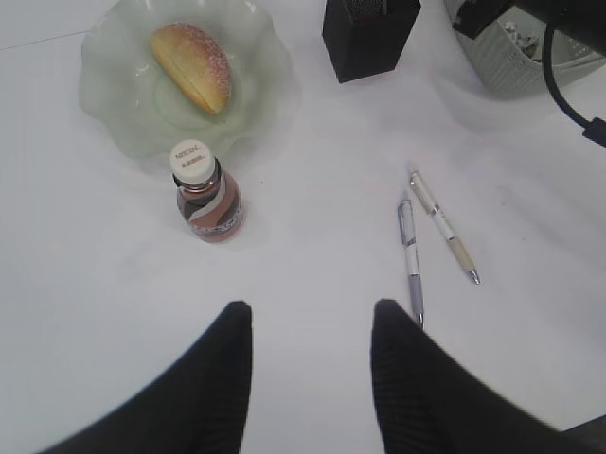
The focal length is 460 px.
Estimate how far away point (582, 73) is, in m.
0.52
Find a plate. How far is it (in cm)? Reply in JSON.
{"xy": [127, 92], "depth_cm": 52.0}
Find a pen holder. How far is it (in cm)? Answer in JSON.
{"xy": [365, 43], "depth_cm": 49.0}
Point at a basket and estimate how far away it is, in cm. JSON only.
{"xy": [507, 73], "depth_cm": 50.8}
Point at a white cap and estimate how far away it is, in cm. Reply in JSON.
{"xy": [192, 160], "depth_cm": 34.4}
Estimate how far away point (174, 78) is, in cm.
50.1
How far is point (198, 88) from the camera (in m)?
0.49
